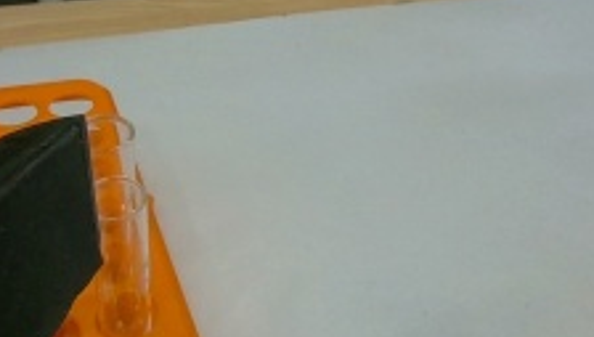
Roughly how far is the spot at (78,147) from the spot at (420,41) in the actual scene? Measure in inches. Just the number.
=> 15.7
I want the depth gap: how far behind the spot at (78,147) is the spot at (497,14)? Measure in inches. Just the number.
=> 16.7
The spot at (54,160) — depth? Measure in inches. Just the number.
=> 3.0
Depth reading at the spot at (62,19)? Measure in inches. Just the number.
=> 16.8
In this photo, does the spot at (420,41) lie less than 30in from the point the shot was taken from?
=> Yes.
